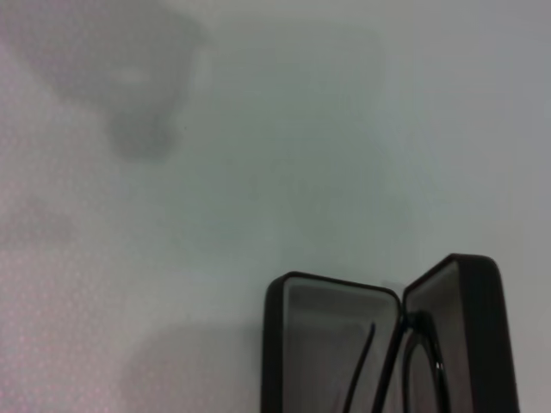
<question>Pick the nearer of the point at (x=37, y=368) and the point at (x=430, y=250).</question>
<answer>point at (x=37, y=368)</answer>
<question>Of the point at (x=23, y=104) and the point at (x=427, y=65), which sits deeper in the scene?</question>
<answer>point at (x=427, y=65)</answer>
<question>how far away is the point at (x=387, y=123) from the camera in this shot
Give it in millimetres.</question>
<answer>334</answer>
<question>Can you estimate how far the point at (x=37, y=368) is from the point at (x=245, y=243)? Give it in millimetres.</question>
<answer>102</answer>
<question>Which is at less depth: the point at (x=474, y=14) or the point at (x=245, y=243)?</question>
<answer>point at (x=245, y=243)</answer>
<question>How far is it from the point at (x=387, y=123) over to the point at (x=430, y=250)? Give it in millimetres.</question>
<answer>85</answer>
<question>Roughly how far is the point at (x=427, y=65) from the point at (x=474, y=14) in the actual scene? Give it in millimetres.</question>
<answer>97</answer>
